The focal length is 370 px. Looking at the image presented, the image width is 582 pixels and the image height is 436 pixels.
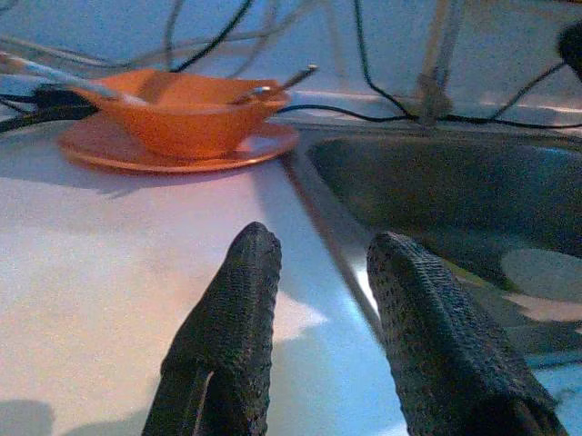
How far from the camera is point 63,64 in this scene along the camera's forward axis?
18.29 inches

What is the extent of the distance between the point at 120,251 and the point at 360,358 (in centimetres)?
14.6

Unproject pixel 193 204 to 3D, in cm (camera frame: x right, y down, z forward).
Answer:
(-7.4, -1.3, 27.3)

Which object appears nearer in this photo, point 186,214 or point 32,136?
point 186,214

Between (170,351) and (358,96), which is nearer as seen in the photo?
(170,351)

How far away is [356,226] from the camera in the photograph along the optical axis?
268mm

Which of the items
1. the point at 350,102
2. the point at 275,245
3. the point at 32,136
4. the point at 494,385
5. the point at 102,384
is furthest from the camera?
the point at 350,102

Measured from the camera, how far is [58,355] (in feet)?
0.49

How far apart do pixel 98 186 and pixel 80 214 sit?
1.85 inches

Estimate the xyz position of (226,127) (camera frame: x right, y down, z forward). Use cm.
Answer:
(-5.7, -8.1, 31.6)

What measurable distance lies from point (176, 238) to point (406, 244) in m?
0.17

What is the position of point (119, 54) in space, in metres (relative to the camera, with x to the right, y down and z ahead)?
(-0.225, -0.219, 0.472)

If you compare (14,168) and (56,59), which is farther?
(56,59)

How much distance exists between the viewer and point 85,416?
12.9 centimetres

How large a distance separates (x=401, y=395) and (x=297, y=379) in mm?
81

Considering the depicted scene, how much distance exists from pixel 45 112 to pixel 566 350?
47.6cm

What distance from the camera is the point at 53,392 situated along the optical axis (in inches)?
5.33

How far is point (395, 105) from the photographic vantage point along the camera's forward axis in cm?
58.9

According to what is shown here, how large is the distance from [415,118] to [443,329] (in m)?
0.58

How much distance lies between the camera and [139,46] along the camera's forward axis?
18.57 inches

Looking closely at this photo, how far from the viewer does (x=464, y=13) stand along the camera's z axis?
554 millimetres

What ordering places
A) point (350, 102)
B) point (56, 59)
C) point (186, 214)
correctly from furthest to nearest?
point (350, 102), point (56, 59), point (186, 214)

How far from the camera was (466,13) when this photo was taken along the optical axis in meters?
0.56
